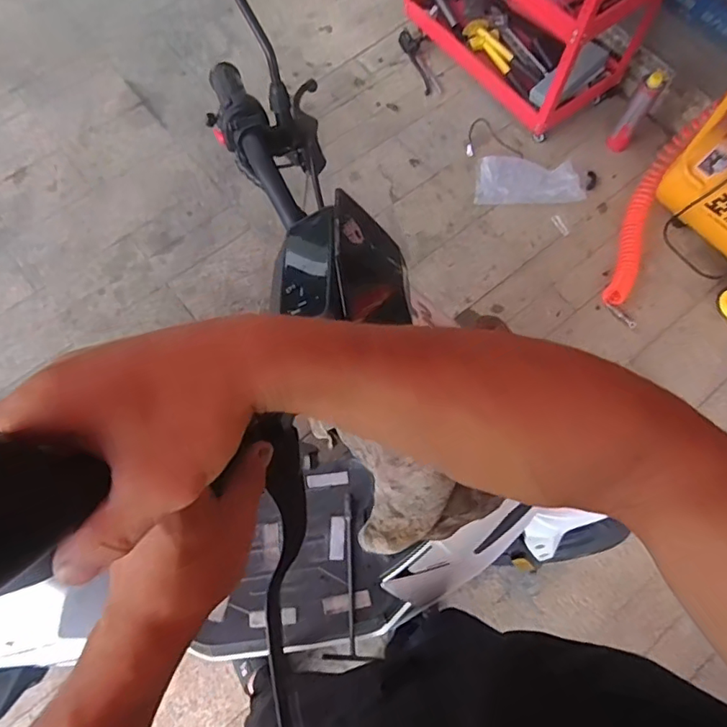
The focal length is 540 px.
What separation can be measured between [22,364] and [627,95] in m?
1.825

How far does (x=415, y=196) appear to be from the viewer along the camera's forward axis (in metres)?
1.529

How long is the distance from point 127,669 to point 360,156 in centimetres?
156.8

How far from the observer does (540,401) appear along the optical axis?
0.246m

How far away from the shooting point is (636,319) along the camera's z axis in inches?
56.58

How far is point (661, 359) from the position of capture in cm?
143.4

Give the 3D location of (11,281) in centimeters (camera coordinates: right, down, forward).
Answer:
(-96.2, -22.3, 147.9)

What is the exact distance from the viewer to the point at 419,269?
146.7 cm

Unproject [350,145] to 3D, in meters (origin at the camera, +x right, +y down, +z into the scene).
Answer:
(-0.038, -0.656, 1.624)

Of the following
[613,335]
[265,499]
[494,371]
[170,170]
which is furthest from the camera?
[170,170]

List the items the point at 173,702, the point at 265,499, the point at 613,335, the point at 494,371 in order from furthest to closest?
the point at 613,335 > the point at 173,702 > the point at 265,499 > the point at 494,371

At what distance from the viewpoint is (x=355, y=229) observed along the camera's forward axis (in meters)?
0.449

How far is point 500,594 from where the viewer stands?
123.3 cm

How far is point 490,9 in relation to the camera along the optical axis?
1.632m

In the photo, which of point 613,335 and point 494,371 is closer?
point 494,371

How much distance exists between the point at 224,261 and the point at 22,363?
0.583 m

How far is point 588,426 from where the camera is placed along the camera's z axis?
0.246 meters

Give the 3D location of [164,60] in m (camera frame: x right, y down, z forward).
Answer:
(-0.634, -0.966, 1.722)

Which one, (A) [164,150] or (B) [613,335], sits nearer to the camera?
(B) [613,335]

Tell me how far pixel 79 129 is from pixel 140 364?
5.864ft

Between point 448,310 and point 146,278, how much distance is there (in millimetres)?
835

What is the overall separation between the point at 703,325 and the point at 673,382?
16.8 centimetres

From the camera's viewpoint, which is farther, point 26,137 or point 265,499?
point 26,137
